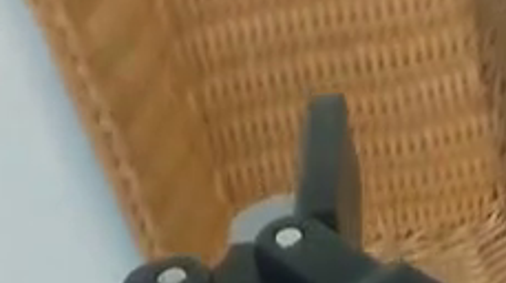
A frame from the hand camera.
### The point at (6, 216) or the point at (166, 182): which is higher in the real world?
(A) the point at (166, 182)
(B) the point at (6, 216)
A

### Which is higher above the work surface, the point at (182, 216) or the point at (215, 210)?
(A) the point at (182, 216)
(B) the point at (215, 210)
A

